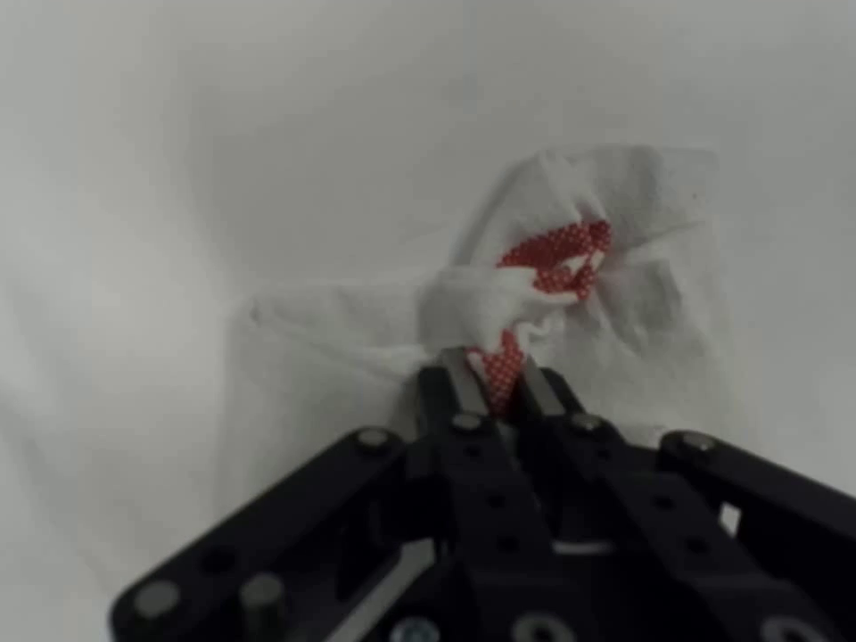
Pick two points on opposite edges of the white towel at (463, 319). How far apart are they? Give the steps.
Physical size ≈ 13.2 cm
Endpoints: (231, 349), (719, 288)
Apparent size = √((719 - 231)² + (349 - 288)²) = 492 px
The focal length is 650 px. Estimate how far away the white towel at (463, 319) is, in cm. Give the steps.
Depth = focal length · physical size / apparent size = 650 · 13.2 / 492 = 17.4 cm
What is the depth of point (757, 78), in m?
0.167
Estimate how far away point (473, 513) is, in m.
0.095
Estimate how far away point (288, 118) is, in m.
0.171
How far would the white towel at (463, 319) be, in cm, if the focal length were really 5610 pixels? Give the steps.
Depth = focal length · physical size / apparent size = 5610 · 13.2 / 492 = 150.5 cm
